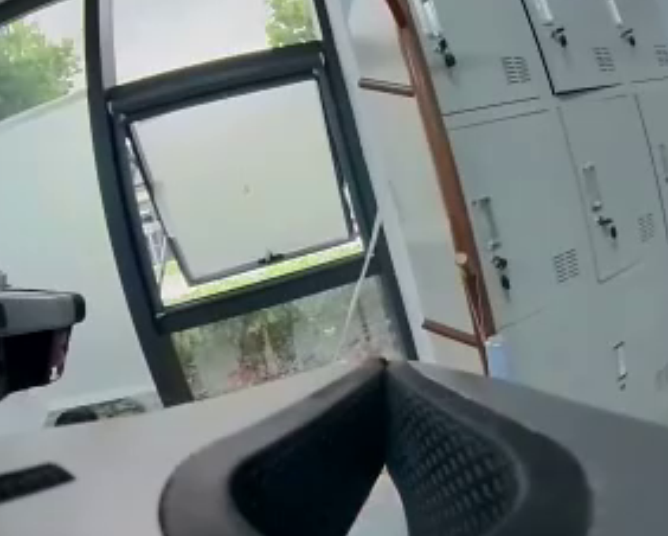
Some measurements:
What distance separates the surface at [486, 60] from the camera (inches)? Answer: 24.6 inches
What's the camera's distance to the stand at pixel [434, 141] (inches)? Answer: 18.9 inches
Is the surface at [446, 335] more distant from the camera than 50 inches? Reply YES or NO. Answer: NO
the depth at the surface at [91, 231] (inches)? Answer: 50.5 inches
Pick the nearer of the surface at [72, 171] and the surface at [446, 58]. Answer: the surface at [446, 58]
